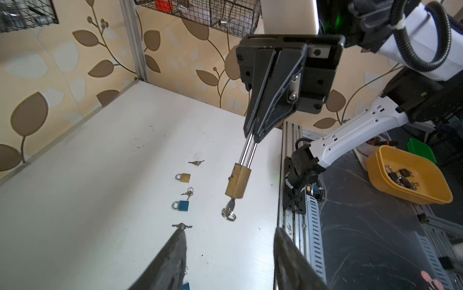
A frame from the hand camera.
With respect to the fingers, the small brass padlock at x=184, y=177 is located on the left.
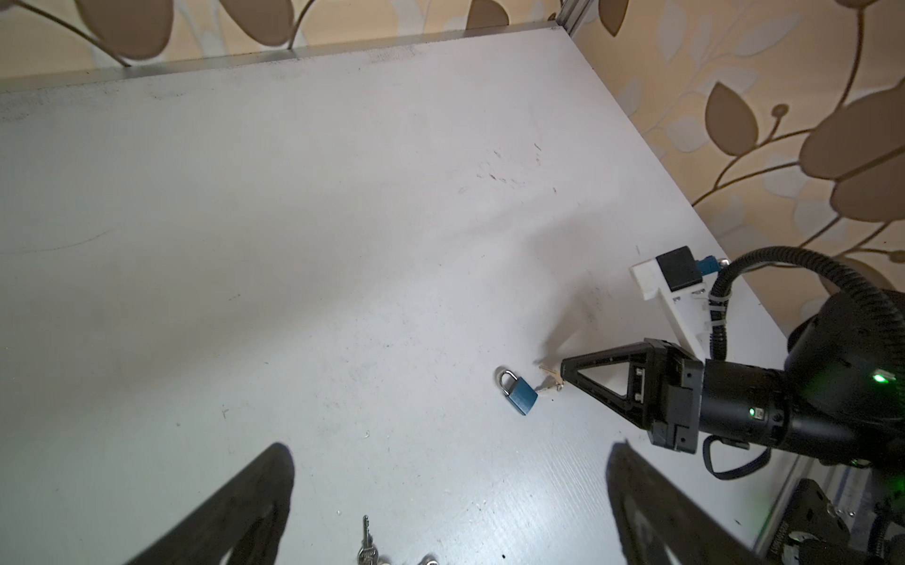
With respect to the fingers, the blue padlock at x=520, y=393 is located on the right.
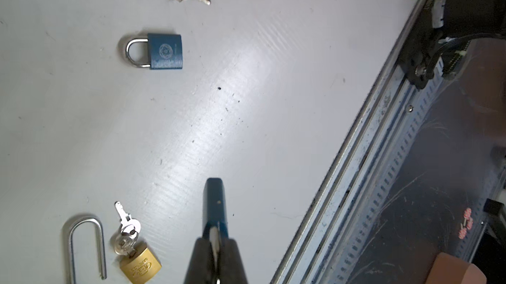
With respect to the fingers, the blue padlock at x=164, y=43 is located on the left.
